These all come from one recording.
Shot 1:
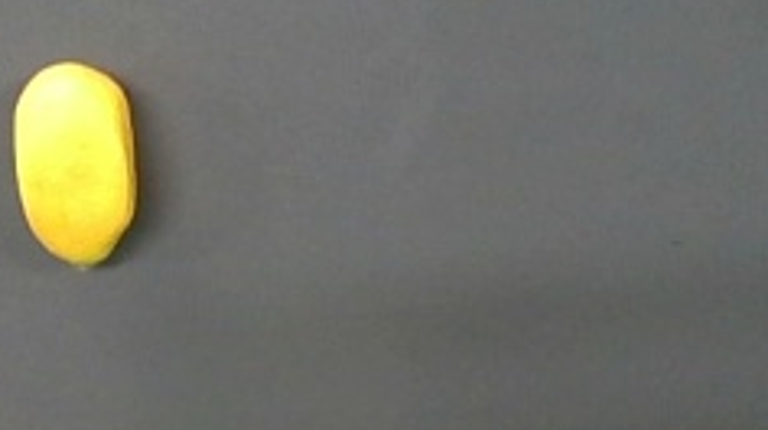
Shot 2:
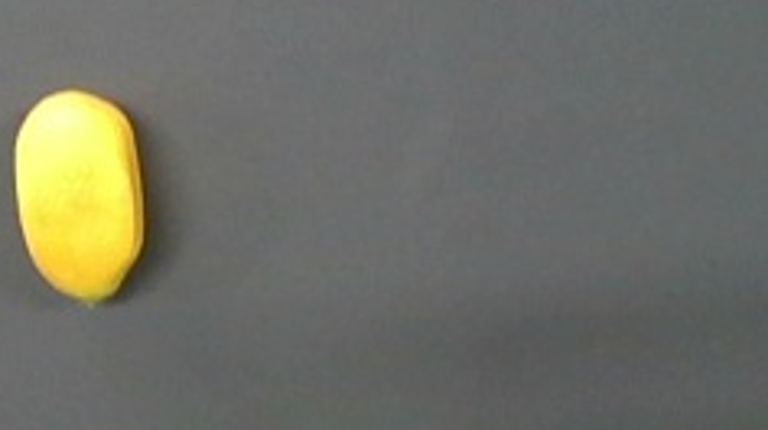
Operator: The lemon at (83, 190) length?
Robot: 8.5cm.
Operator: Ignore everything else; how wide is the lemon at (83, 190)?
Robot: 5.4cm.
